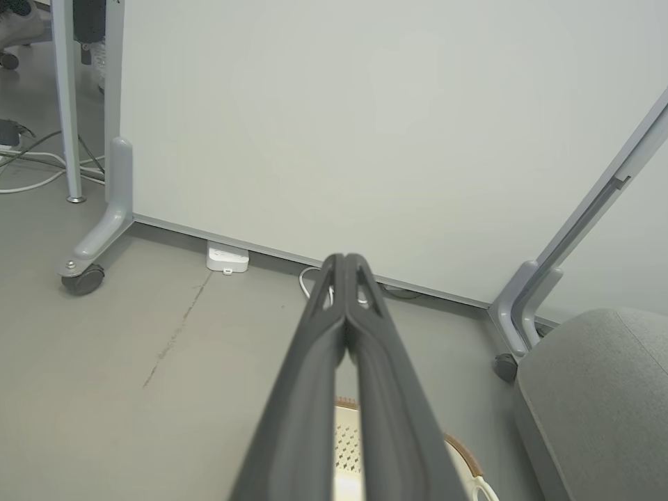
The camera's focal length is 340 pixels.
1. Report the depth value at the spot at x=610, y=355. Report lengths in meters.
Approximately 0.485 m
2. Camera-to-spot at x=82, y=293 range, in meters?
Approximately 0.649 m
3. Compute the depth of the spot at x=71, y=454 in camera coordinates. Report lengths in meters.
Approximately 0.460 m
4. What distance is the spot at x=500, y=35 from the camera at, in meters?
Approximately 0.543 m
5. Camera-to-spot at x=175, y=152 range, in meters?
Approximately 0.680 m
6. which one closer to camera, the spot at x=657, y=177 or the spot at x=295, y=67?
The spot at x=295, y=67
